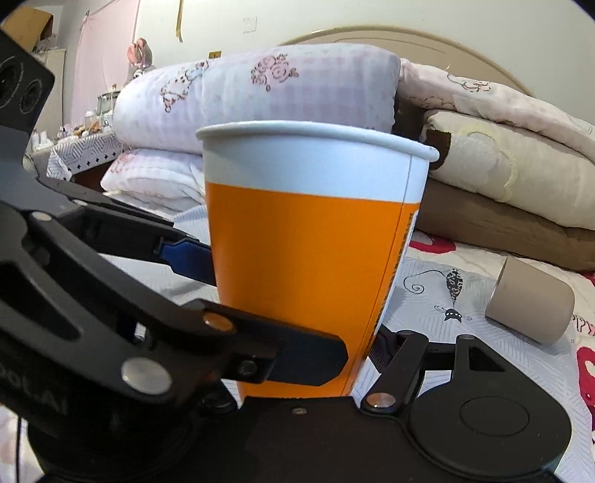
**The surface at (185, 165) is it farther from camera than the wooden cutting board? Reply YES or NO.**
The camera can't see the wooden cutting board from here.

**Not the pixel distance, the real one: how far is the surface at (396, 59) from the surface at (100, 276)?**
Between the surface at (396, 59) and the surface at (100, 276), the distance is 478 millimeters.

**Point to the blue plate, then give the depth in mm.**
The camera can't see the blue plate from here.

